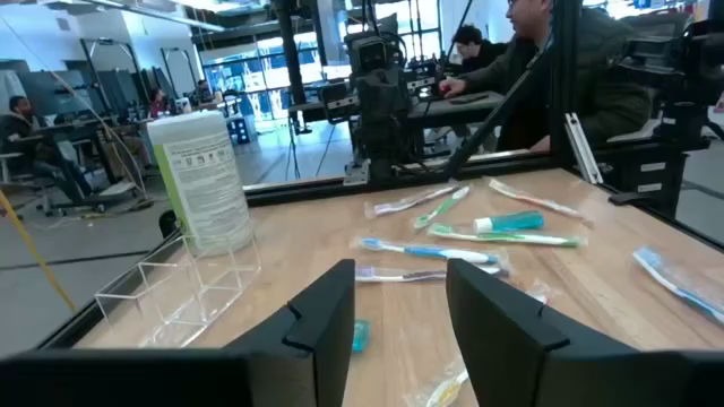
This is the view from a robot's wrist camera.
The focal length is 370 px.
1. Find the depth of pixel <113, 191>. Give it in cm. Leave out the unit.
407.7
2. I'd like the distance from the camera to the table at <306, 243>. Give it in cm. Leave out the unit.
56.5
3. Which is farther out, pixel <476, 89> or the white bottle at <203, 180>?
pixel <476, 89>
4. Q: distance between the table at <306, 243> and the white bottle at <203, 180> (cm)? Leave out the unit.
17.5
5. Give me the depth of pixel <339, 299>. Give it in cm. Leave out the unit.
7.8
